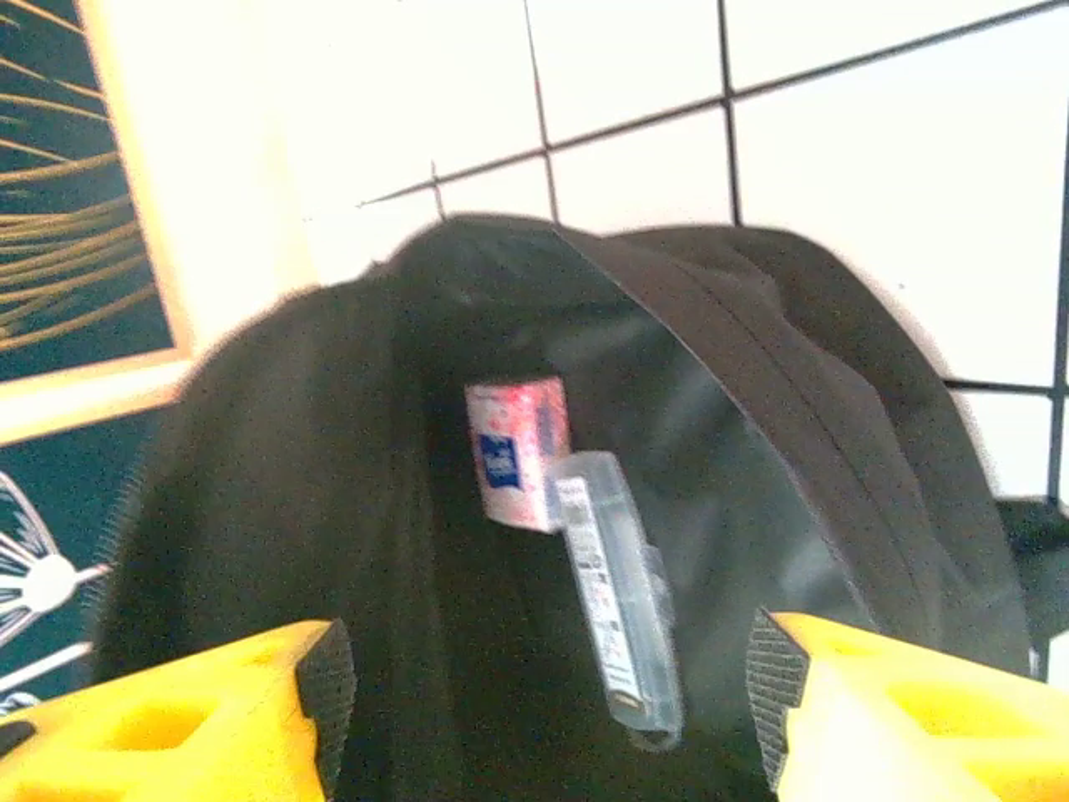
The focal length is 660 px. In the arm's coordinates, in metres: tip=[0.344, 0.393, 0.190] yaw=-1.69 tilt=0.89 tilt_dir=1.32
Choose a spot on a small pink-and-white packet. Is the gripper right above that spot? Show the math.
Small pink-and-white packet: pixel (513, 453)
Where the gripper would land: (996, 381)
Offset right in the picture ≈ -0.154 m
Offset up in the picture ≈ -0.056 m
Picture right, in the arm's axes = (cos(yaw), sin(yaw)) = (cos(-1.69), sin(-1.69)) = (-0.119, -0.993)
Picture up, in the arm's axes = (-sin(yaw), cos(yaw)) = (0.993, -0.119)
Move = offset right × picture right + offset up × picture up = -0.154 × (-0.119, -0.993) + (-0.056) × (0.993, -0.119) = (-0.037, 0.160) m
New position = tip + move = (0.344, 0.393) + (-0.037, 0.160) = (0.307, 0.553) m
Distance to move = √((-0.037)² + 0.160²) = 0.164 m
Lined up (within 0.02 m)? 0.164 ≥ 0.02, so no
